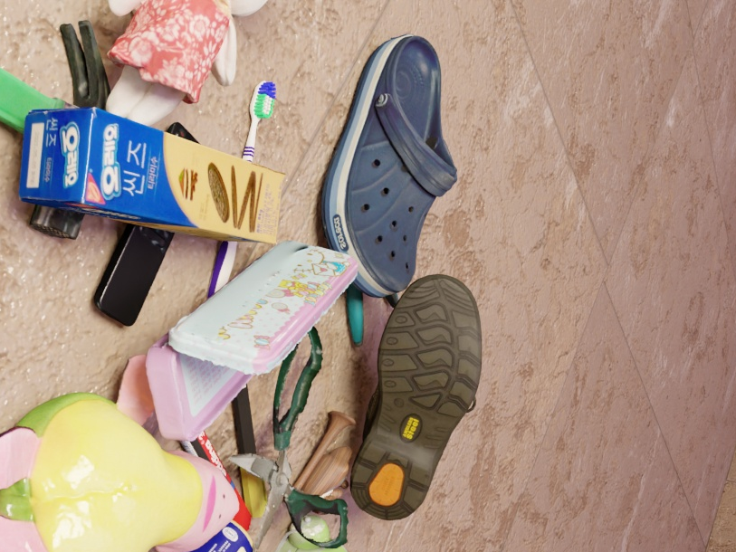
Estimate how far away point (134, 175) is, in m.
0.523
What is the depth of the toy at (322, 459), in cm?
80.0
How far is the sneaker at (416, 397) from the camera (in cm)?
81.3
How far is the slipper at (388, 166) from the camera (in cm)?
75.9
